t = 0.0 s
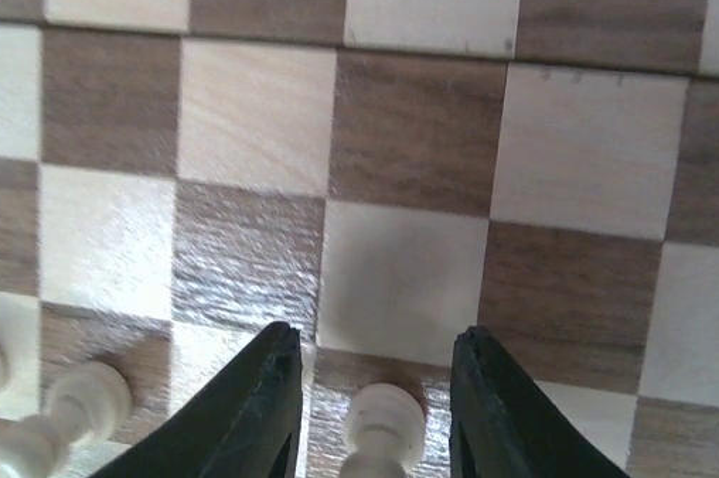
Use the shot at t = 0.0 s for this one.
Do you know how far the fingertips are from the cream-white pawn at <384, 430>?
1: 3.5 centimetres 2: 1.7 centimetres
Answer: 2
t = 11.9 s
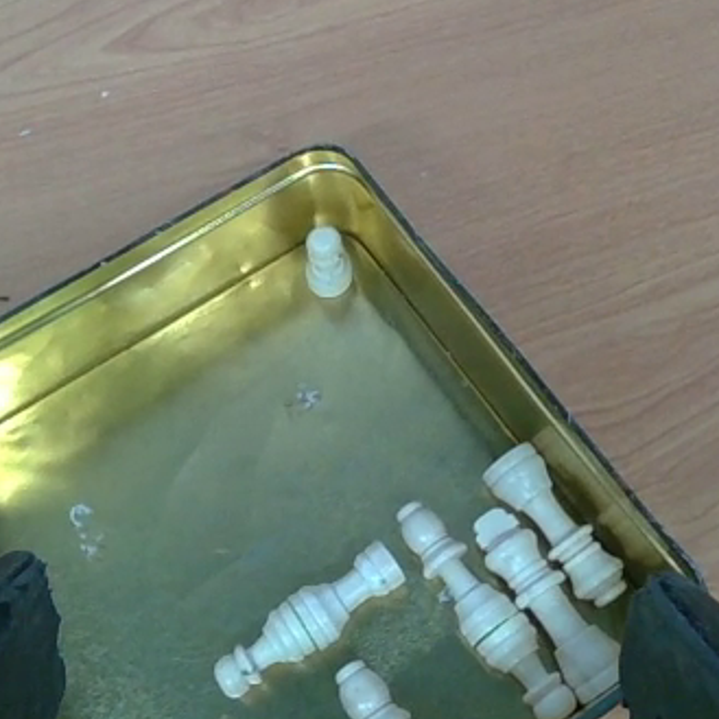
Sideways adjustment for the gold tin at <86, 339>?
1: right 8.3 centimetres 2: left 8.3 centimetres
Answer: 2
